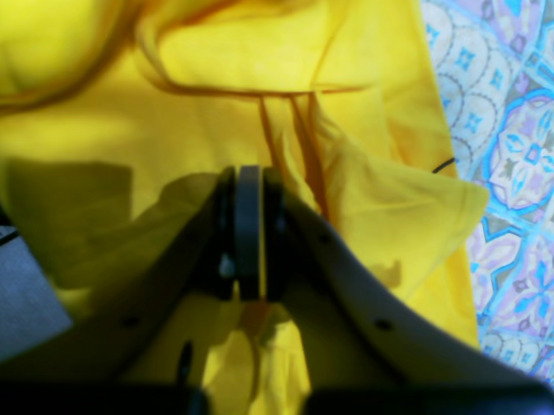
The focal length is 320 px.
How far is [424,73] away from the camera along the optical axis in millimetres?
176

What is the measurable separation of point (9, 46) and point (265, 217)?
0.113 meters

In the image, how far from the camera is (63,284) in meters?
0.117

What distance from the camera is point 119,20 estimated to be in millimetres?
118

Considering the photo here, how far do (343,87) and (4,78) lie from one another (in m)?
0.141

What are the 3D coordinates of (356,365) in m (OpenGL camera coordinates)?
(0.014, -0.029, -0.058)

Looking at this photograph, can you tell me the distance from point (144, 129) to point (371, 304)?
0.104m

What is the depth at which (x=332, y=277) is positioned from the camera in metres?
0.070

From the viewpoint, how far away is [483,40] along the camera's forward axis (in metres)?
0.198

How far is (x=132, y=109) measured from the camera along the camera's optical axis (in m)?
0.118

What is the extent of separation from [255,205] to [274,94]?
75 mm

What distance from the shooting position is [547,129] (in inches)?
9.38

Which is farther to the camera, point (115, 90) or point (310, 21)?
point (310, 21)

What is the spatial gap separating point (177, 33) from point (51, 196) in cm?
8.1

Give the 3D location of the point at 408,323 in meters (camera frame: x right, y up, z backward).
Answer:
(0.024, -0.021, -0.060)

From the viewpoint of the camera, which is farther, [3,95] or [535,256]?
[535,256]

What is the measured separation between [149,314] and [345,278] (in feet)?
0.134

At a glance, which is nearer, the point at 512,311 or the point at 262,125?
the point at 262,125

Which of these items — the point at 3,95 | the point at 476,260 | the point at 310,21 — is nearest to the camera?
the point at 3,95

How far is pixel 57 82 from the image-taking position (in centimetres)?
11.0

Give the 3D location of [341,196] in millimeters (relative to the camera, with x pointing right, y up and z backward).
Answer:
(29, 5, -144)

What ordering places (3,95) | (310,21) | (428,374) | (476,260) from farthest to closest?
(476,260), (310,21), (3,95), (428,374)

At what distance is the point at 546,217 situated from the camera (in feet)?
0.853
